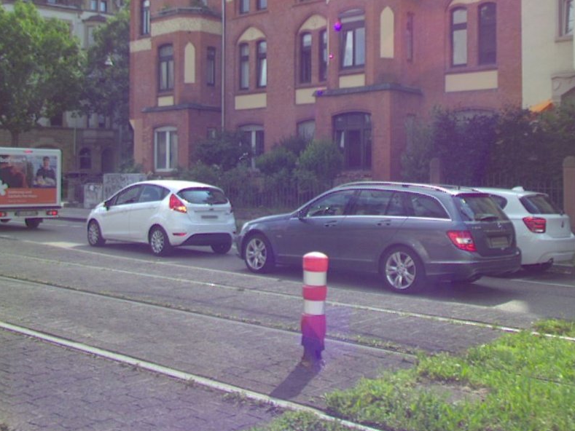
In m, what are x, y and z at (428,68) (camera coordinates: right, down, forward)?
(5.09, -5.12, 25.77)

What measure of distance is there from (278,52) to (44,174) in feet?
43.0

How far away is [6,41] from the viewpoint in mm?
44604

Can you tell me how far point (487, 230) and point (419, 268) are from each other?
3.32 feet

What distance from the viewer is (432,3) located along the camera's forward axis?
25527 mm

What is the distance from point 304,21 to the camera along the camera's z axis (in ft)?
97.4

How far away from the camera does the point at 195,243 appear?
46.0 feet

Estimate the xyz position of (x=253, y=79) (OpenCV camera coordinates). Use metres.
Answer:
(-1.47, -5.86, 31.86)

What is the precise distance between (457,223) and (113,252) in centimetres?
775

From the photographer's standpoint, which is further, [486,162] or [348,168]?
[348,168]

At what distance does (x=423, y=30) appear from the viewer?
2585 centimetres

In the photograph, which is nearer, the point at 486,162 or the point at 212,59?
the point at 486,162

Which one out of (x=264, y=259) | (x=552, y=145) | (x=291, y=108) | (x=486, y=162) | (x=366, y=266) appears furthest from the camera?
(x=291, y=108)

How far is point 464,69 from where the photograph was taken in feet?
81.6

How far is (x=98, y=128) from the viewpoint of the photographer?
64920 mm

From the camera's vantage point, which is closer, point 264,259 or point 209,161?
point 264,259

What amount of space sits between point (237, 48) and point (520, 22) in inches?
531

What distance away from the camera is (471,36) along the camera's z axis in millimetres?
28789

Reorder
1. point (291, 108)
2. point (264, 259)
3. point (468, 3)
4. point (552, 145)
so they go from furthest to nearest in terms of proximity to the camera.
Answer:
point (291, 108) > point (468, 3) > point (552, 145) > point (264, 259)

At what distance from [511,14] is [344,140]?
7151 millimetres

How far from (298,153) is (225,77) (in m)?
7.22

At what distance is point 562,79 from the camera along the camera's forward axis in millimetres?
22444

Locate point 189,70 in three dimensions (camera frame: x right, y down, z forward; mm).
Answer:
(-4391, -6292, 32013)
